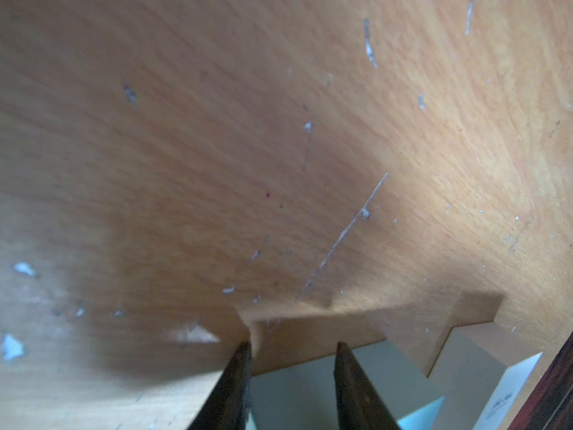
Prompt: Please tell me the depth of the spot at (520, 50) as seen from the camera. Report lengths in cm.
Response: 11.6 cm

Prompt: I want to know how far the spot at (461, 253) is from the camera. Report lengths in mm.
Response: 155 mm

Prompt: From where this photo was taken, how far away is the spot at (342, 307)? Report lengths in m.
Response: 0.116 m

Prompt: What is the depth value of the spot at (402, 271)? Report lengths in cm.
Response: 13.0 cm

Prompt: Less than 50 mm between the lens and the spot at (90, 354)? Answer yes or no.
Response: no

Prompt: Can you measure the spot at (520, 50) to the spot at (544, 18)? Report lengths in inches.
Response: 0.8 in

